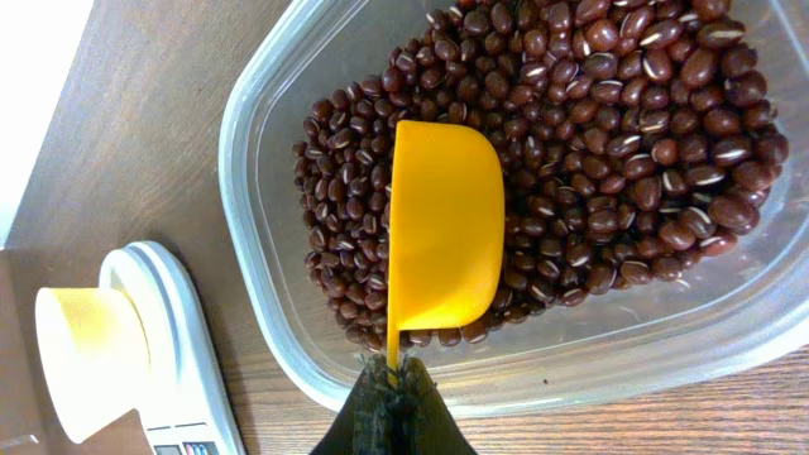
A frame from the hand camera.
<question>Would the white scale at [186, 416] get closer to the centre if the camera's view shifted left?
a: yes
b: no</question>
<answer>a: yes</answer>
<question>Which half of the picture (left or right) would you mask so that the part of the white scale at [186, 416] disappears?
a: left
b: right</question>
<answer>a: left</answer>
